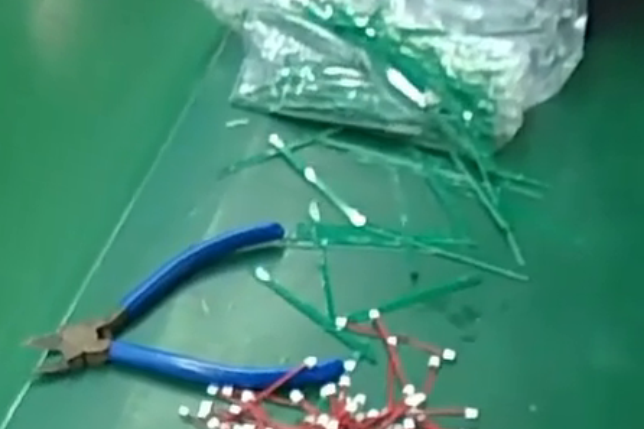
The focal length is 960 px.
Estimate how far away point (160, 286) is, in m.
0.457
